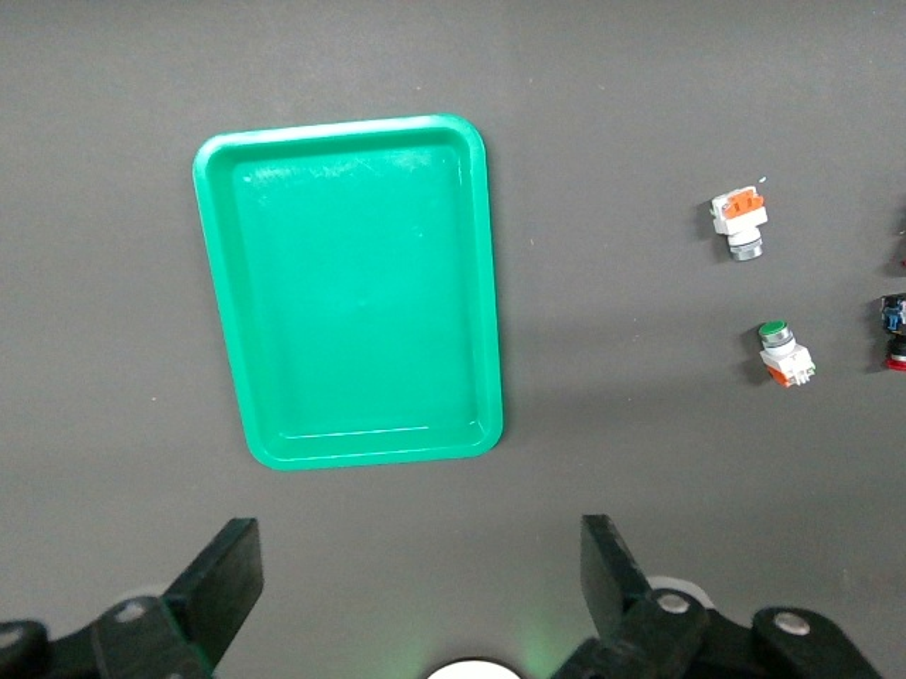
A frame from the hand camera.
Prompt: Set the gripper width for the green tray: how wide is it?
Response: 26.7 cm

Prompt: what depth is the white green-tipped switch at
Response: 53.6 cm

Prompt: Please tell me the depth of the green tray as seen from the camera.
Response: 48.9 cm

